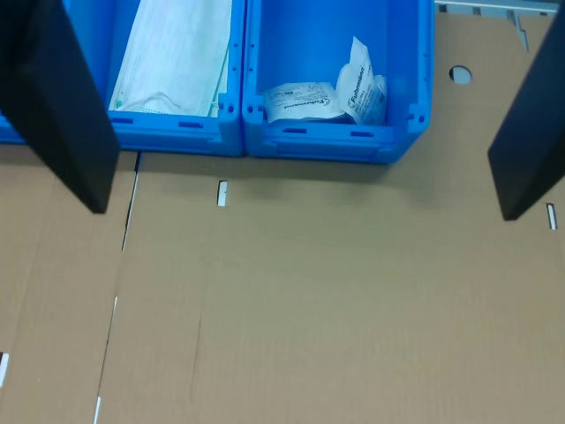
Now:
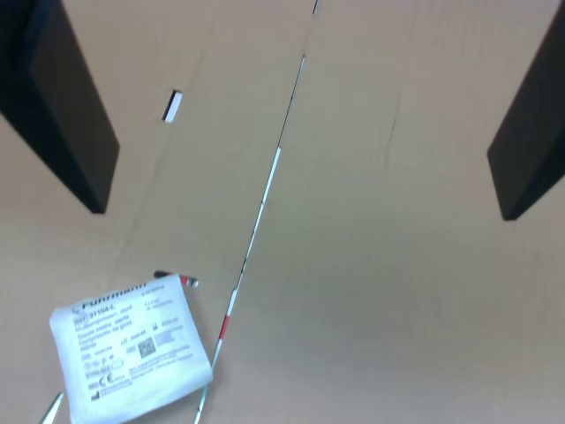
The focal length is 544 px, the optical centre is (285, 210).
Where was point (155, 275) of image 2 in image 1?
out of view
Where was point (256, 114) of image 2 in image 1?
[76, 366]
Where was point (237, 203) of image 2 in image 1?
out of view
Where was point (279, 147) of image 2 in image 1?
[99, 397]
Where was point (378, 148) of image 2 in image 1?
[183, 382]
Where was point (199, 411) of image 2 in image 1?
out of view
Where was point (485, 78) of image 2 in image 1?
[267, 297]
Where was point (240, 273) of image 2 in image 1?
out of view
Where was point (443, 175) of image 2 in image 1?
[237, 399]
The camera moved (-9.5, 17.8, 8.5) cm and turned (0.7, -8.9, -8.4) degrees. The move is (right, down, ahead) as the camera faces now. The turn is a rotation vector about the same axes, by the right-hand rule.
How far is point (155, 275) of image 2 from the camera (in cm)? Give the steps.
In image 1: out of view, so can't triangulate
Depth ≈ 33.0 cm
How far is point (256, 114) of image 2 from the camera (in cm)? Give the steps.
In image 1: (76, 366)
Lens distortion: small
Corrected for the turn = (76, 366) rotated by (-0.7, 8.9, 8.4) degrees = (148, 341)
Shift in y = 341 - 114 = 227 px
Pixels from centre = 341 - 210 = 131 px
Depth = (focal length · move down - pixels from centre · move ahead) / shift = (544 · 17.8 - 131 · 8.5) / 227 = (9683.2 - 1113.5) / 227 = 8569.7 / 227 = 37.8 cm
